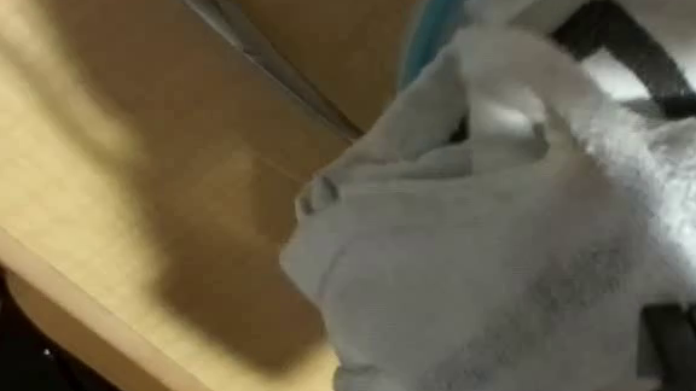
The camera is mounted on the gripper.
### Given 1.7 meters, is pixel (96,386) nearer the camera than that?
yes

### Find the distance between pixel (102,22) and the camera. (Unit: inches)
approx. 14.4 inches

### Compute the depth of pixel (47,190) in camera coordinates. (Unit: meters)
approx. 0.412 meters

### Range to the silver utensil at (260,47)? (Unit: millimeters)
approx. 361 millimeters

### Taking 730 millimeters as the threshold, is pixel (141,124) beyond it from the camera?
no

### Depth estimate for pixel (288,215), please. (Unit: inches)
approx. 16.1 inches

